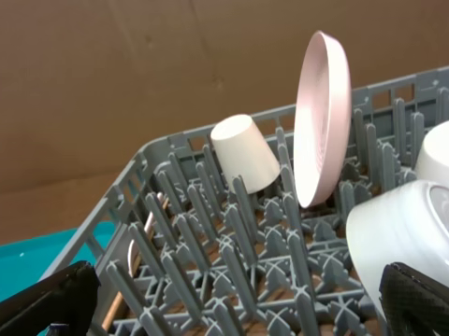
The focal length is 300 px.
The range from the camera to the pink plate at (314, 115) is 405 mm.
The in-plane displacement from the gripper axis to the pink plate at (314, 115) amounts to 99 mm right and 34 mm down.
